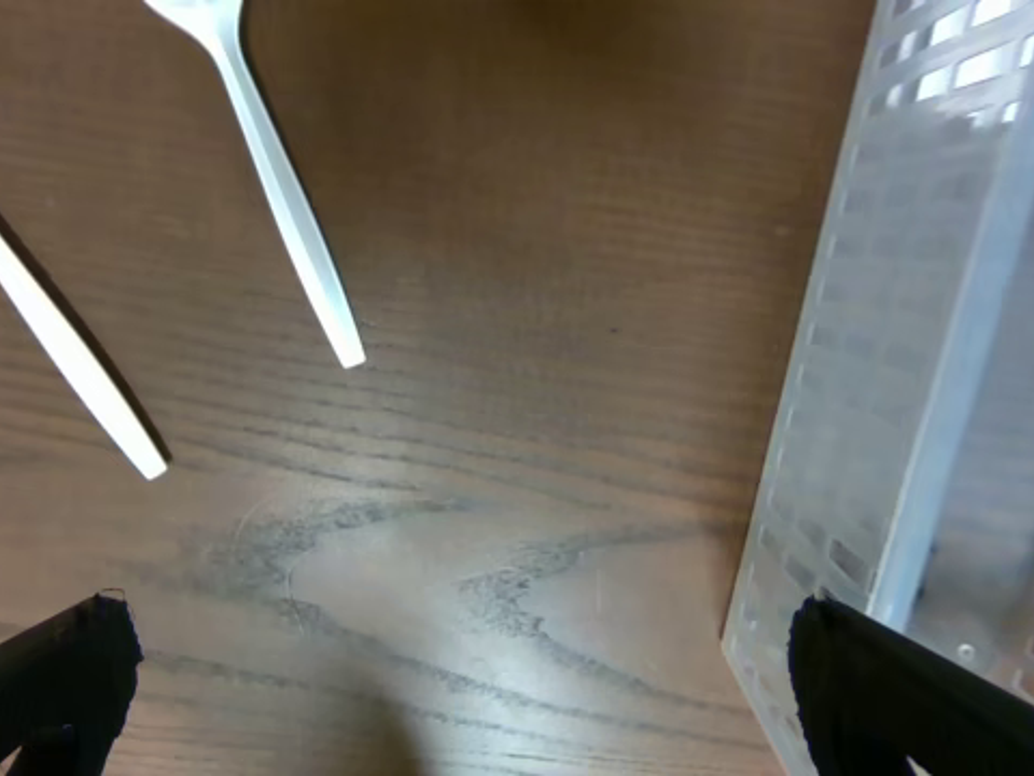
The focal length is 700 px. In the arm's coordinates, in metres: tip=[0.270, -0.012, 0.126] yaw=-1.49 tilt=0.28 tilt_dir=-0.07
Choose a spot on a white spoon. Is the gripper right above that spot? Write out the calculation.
White spoon: at (294, 216)
Where the gripper would land: (435, 415)
Error right in the image ~ -0.044 m
Error up in the image ~ 0.064 m
Image right, in the arm's axes = (cos(yaw), sin(yaw)) = (cos(-1.49), sin(-1.49)) = (0.081, -0.997)
Image up, in the arm's axes = (-sin(yaw), cos(yaw)) = (0.997, 0.081)
Move = error right * image right + error up * image up = -0.044 * (0.081, -0.997) + 0.064 * (0.997, 0.081) = (0.060, 0.049) m
Target = tip + move = (0.270, -0.012) + (0.060, 0.049) = (0.330, 0.037) m
Distance to move = sqrt(0.060**2 + 0.049**2) = 0.077 m
Lined up (within 0.02 m)? 0.077 >= 0.02, so no
